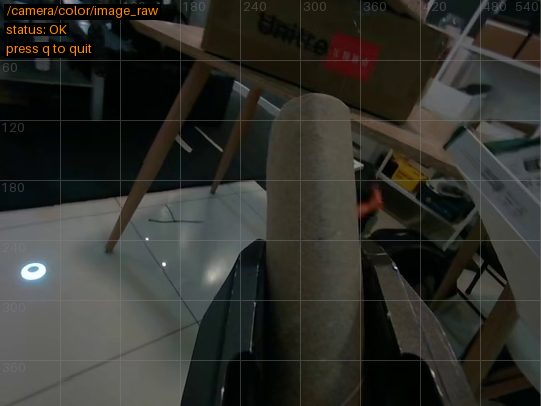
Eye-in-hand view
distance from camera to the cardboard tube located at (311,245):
3.0 inches
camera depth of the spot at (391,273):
3.0 inches
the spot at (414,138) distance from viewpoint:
28.0 inches
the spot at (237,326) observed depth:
2.6 inches
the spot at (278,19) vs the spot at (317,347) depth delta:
23.4 inches
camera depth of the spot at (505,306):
28.8 inches
